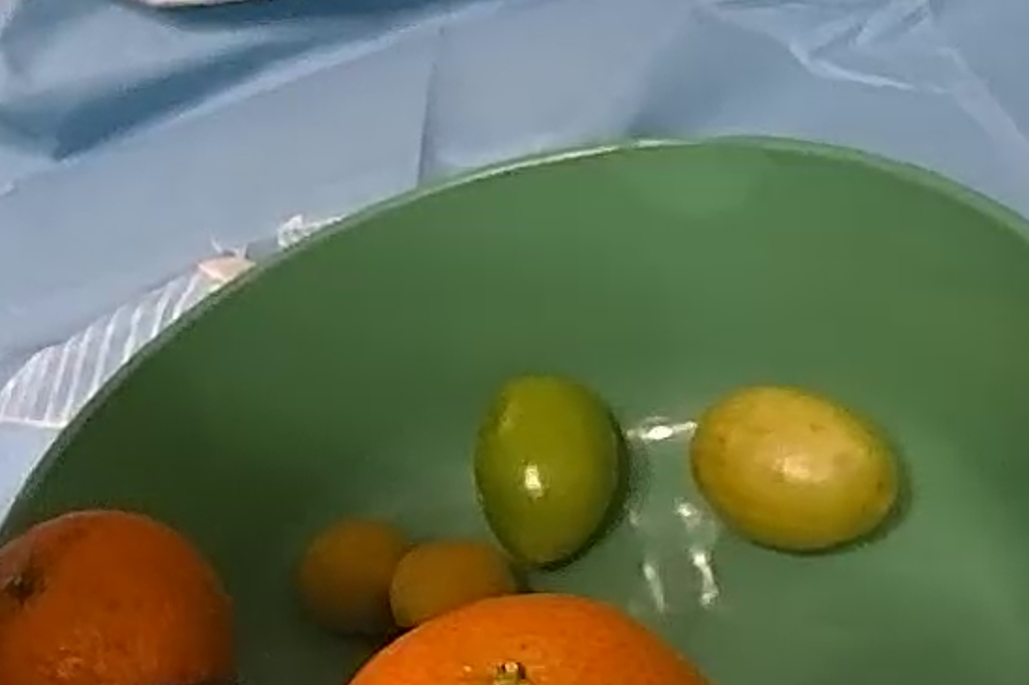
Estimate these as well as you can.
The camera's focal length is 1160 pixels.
- If the camera pans right, does the green bowl at pixel (969, 661) leave the frame later or earlier than whatever is at the centre right now?
- Later.
- Does a rightward nudge carry the green bowl at pixel (969, 661) toward the centre or away from the centre of the image?
- Away from the centre.
- Splitting the image down the middle and listing items per half, on which half's list, left or right, does the yellow fruit at pixel (802, 475) appear?
- Right.
